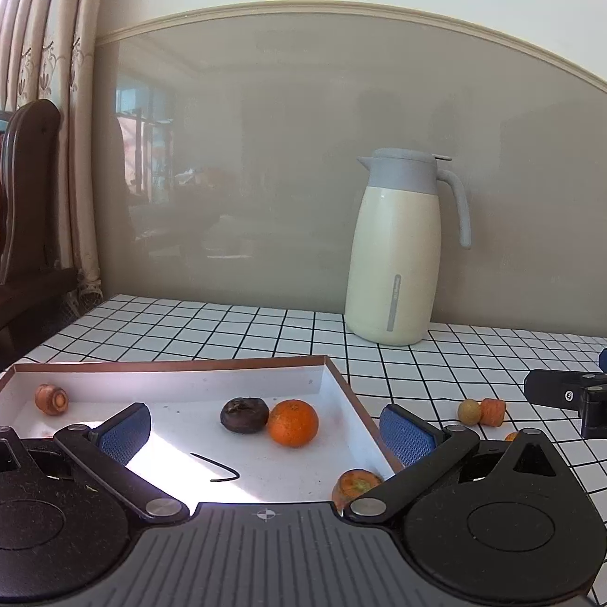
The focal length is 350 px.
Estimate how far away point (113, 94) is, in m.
0.526
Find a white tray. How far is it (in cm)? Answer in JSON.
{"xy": [185, 397], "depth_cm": 33.2}
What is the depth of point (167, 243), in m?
0.621
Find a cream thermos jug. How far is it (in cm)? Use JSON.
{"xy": [395, 262], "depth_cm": 42.9}
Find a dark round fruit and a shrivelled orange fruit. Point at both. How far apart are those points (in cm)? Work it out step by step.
Dark round fruit: at (244, 416), depth ≈ 29.0 cm
Shrivelled orange fruit: at (293, 420), depth ≈ 27.5 cm
Offset across the image ≈ 4.1 cm
Depth offset = 29.0 − 27.5 = 1.5 cm
Straight-line distance = √(offset across the image² + depth offset²) = √(4.1² + 1.5²) = 4.4 cm
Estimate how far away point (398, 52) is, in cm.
42.5
